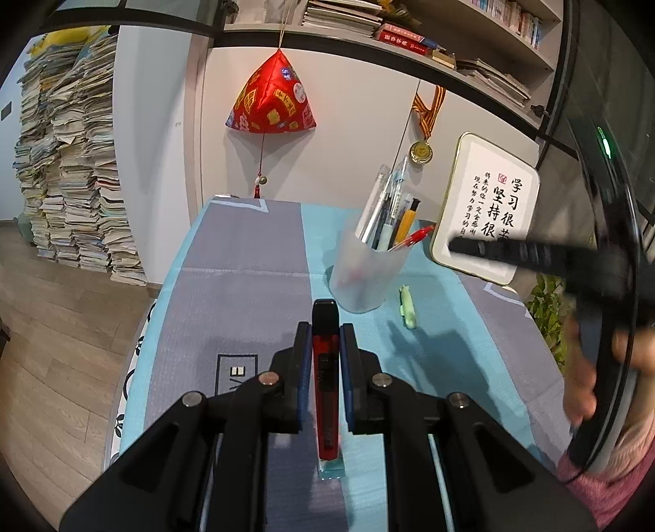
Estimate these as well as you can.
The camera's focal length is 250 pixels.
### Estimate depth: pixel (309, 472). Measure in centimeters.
Somewhere near 15.0 centimeters.

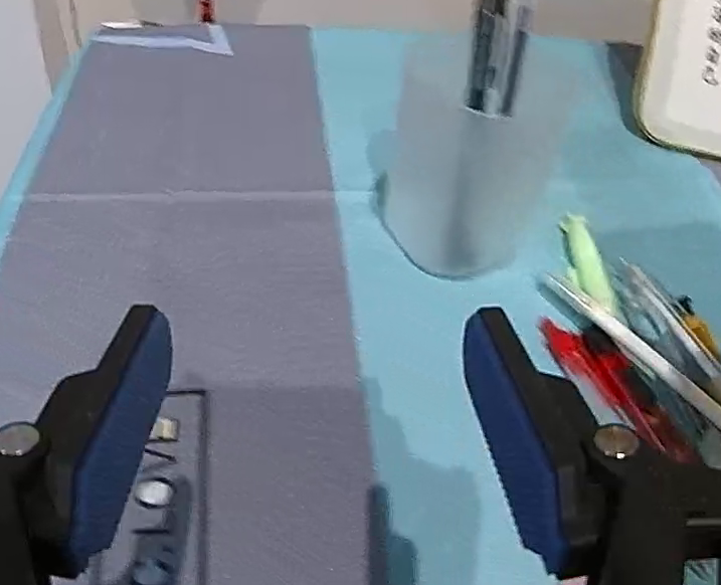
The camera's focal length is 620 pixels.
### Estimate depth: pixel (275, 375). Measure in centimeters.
Somewhere near 24.7 centimeters.

